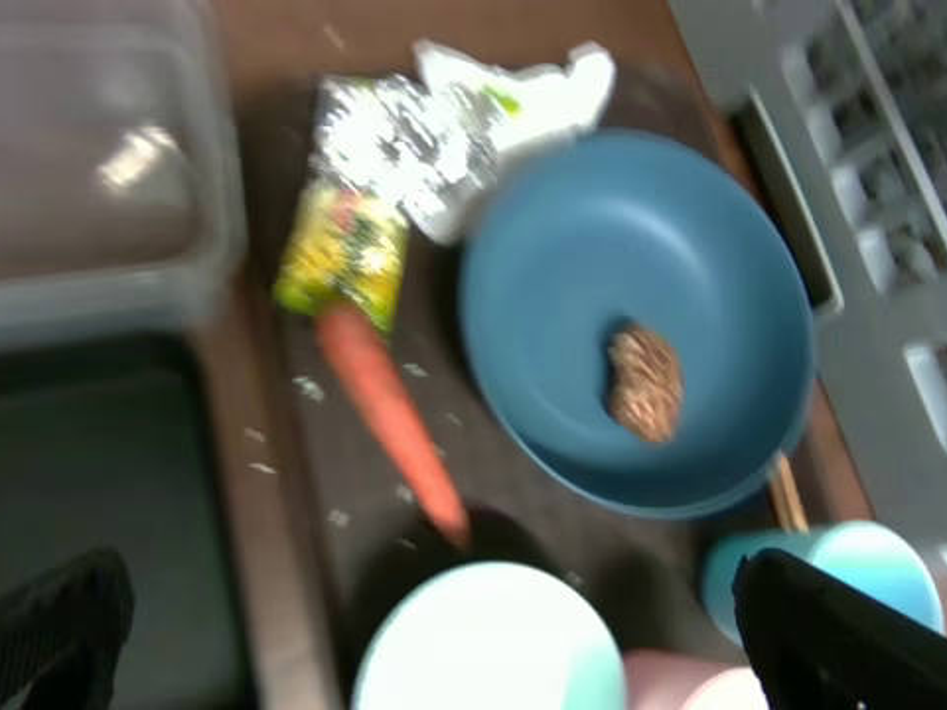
Which side of centre would the brown tray located at (624, 559) appear on in a copy of this photo wrongly mirrored left-to-right twice, right or left? Format: JSON
=> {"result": "right"}
Suppose a grasp at the current spot misses the carrot. Seen from the camera, which side of the empty grasp is the carrot on, right or left? Format: JSON
=> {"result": "left"}
To keep the part of the dark blue plate located at (624, 237) in view, which half of the photo should you cover, the right or left? Format: JSON
=> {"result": "left"}
